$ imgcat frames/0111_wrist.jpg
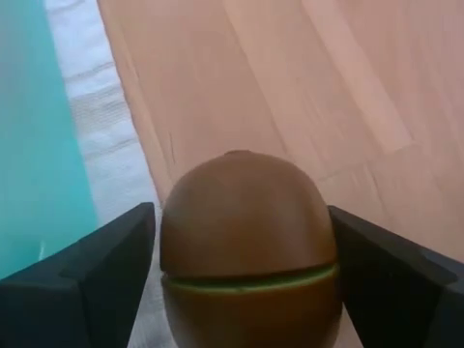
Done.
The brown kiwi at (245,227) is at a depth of 8 cm.
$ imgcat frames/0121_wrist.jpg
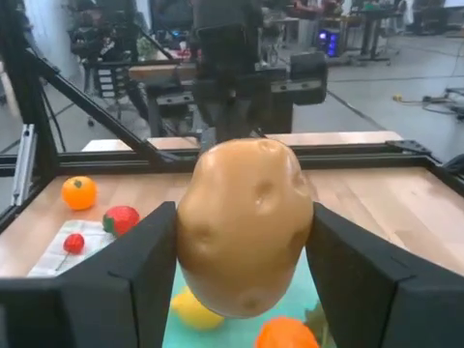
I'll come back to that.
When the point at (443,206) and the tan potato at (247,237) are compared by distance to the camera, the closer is the tan potato at (247,237).
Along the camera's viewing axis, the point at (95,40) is 183 cm out.
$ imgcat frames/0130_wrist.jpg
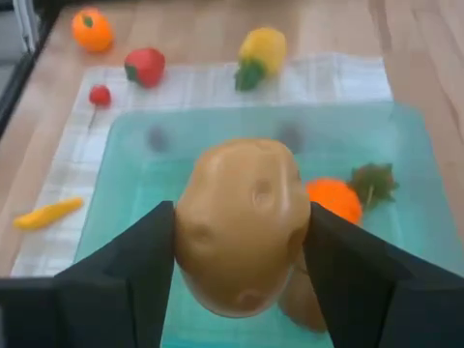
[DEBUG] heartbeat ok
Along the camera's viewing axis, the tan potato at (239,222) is 9 cm out.
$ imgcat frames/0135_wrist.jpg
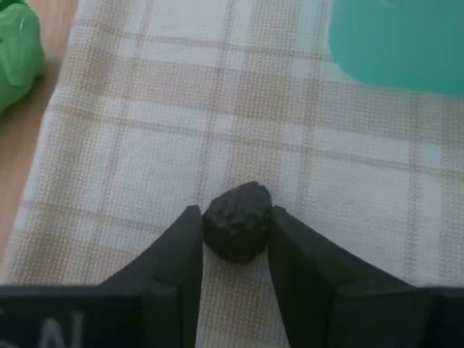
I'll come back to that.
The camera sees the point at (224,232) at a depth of 10 cm.
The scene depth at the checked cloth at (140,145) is 12 cm.
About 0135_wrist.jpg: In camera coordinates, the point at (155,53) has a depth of 13 cm.
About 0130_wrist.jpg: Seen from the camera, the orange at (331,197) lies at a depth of 25 cm.
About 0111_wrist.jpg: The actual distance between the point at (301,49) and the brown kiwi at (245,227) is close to 9 cm.
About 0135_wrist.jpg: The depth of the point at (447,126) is 12 cm.
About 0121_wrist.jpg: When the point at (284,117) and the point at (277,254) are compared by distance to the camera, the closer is the point at (277,254).
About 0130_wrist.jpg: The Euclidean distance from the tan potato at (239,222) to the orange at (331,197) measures 18 cm.
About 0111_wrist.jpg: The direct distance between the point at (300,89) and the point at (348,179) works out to 4 cm.
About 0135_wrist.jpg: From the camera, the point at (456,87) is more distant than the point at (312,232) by 3 cm.
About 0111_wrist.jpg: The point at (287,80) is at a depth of 13 cm.
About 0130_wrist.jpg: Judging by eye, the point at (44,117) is 38 cm from the camera.
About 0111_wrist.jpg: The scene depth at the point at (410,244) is 8 cm.
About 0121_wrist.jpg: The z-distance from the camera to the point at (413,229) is 45 cm.
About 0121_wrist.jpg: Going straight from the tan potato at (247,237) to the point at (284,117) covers 26 cm.
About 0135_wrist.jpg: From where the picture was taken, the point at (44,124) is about 12 cm away.
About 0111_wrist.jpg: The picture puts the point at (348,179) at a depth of 12 cm.
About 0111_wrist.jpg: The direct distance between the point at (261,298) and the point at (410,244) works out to 4 cm.
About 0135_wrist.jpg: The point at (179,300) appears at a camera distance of 6 cm.
